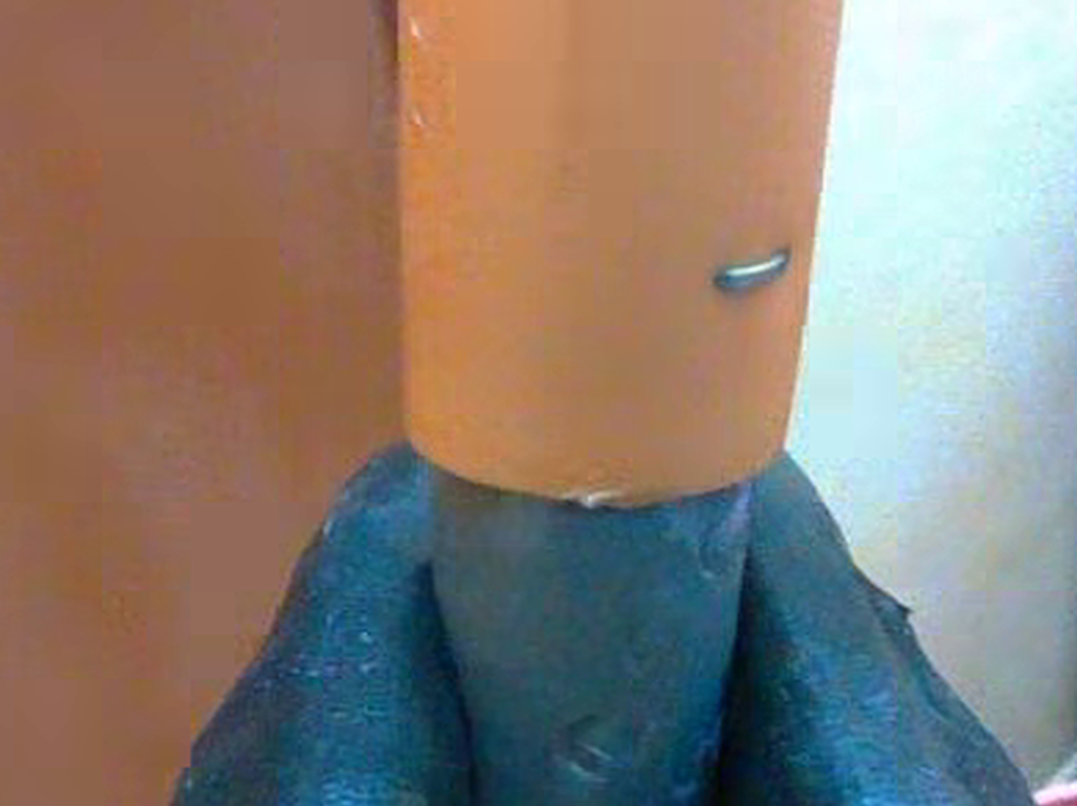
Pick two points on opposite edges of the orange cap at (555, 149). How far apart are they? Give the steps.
Physical span ~ 2.3 cm
Opposite edges: (399, 149), (824, 149)
Span in pixels = 824 - 399 = 425 px
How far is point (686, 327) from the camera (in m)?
0.058
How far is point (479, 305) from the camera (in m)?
0.059
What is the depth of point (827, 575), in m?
0.072
